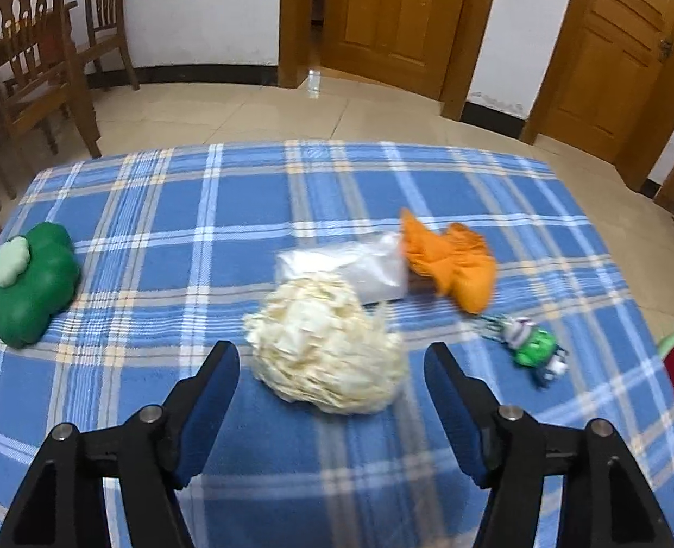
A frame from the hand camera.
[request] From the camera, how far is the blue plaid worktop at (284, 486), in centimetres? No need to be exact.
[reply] 12 cm
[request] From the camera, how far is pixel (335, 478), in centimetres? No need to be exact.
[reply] 13 cm
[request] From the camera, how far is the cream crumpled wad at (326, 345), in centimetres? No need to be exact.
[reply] 13 cm
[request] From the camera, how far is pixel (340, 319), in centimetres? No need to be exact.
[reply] 13 cm
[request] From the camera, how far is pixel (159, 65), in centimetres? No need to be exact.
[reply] 154 cm
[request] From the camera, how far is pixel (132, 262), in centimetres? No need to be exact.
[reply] 19 cm
